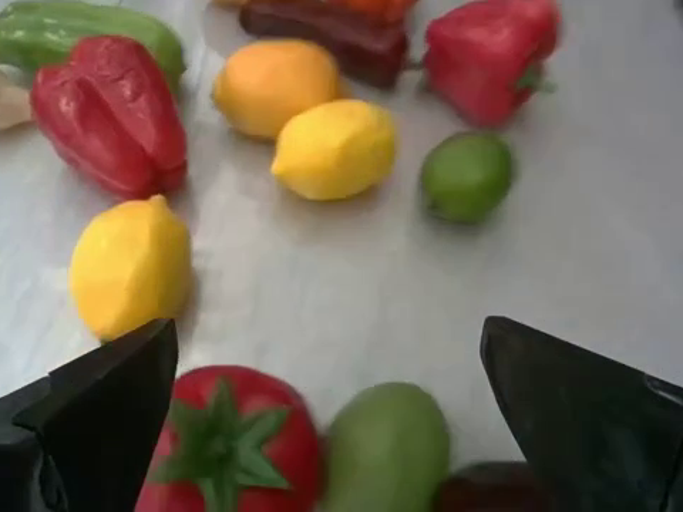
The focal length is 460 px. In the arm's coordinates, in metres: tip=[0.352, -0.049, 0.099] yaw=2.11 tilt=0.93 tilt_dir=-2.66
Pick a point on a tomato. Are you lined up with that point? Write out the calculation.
Tomato: pixel (234, 441)
Where the gripper would land if it went straight down: (306, 408)
Error right in the image ≈ -0.024 m
Error up in the image ≈ -0.013 m
Image right, in the arm's axes = (cos(yaw), sin(yaw)) = (cos(2.11), sin(2.11)) = (-0.513, 0.858)
Image up, in the arm's axes = (-sin(yaw), cos(yaw)) = (-0.858, -0.513)
Move = error right × image right + error up × image up = -0.024 × (-0.513, 0.858) + (-0.013) × (-0.858, -0.513) = (0.023, -0.014) m
New position = tip + move = (0.352, -0.049) + (0.023, -0.014) = (0.375, -0.063) m
Distance to move = √(0.023² + (-0.014)²) = 0.027 m
Lined up (within 0.02 m)? 0.027 ≥ 0.02, so no
